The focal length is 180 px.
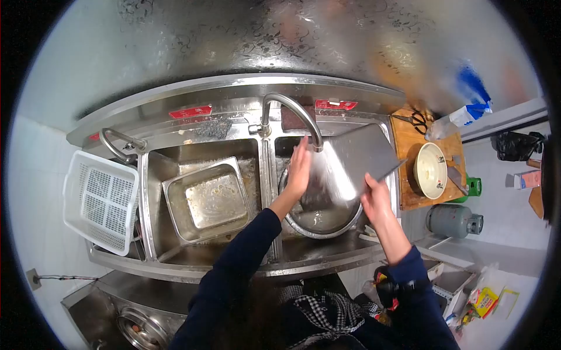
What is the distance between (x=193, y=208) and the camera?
75.2cm

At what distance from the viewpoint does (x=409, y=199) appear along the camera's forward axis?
563 mm

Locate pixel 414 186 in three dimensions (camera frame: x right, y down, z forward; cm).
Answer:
(53.3, 2.1, 57.7)

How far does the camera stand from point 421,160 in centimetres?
57.6

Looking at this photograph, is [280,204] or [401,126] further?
[401,126]

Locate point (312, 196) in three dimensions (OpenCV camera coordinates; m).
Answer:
(0.077, 0.040, 0.447)

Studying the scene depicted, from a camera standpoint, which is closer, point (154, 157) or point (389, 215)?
point (389, 215)

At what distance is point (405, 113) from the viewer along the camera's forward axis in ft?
1.957

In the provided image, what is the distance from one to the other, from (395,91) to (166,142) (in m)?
0.796

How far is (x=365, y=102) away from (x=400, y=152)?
9.15 inches

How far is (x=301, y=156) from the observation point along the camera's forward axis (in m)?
0.411

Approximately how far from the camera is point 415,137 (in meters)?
0.582

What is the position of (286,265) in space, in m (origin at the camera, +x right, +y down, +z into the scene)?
(0.014, 0.272, 0.533)

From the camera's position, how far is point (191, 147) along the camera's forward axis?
73.8 cm

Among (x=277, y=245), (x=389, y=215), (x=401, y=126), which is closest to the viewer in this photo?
(x=389, y=215)

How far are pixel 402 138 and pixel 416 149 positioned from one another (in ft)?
0.293

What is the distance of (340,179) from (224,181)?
545mm

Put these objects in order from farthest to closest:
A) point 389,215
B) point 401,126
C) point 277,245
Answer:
point 401,126, point 277,245, point 389,215

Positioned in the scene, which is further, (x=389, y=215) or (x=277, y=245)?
(x=277, y=245)

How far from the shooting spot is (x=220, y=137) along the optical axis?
52.2cm

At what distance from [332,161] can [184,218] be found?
635 mm

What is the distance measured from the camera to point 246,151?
0.783 m

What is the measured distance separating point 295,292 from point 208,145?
2.248ft
